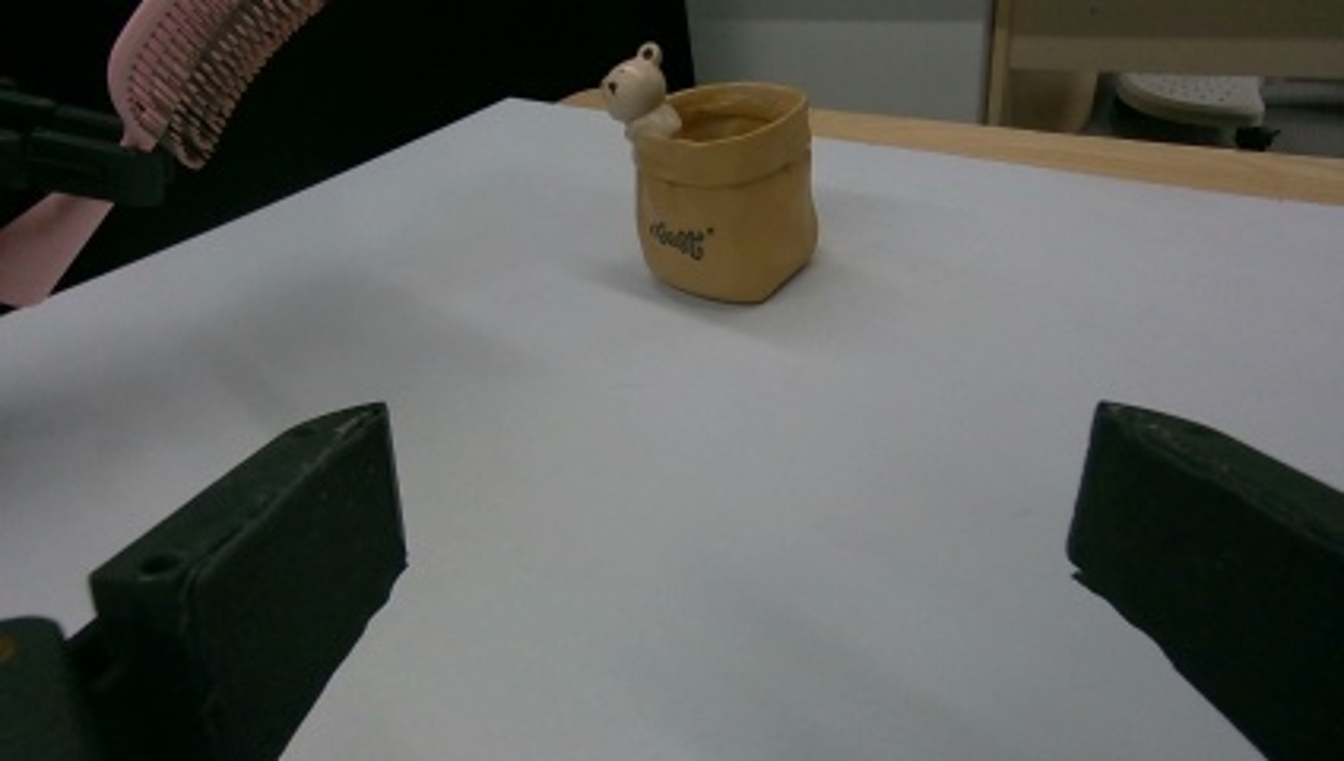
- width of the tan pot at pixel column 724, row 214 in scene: 7 cm
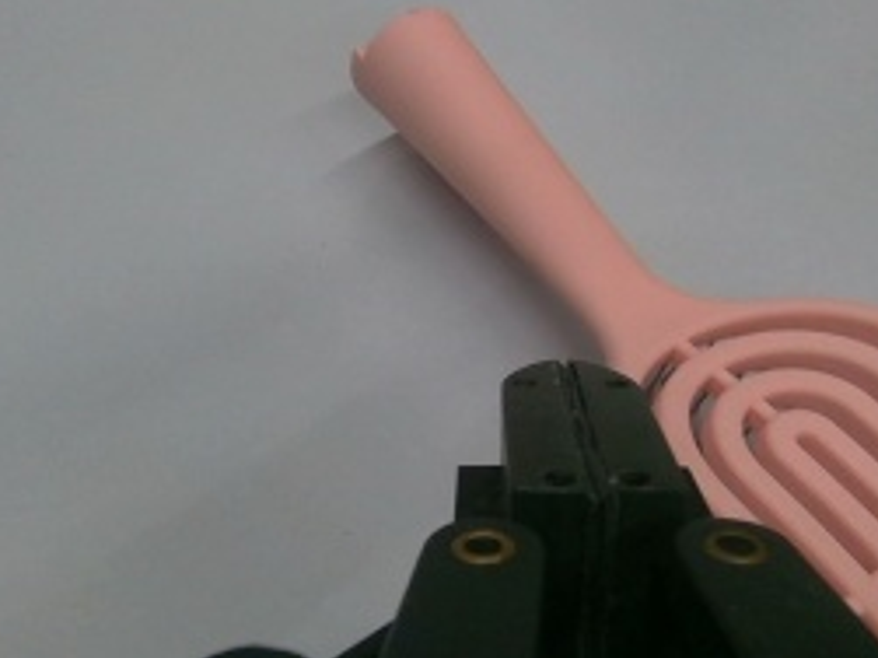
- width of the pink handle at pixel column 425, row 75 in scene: 2 cm
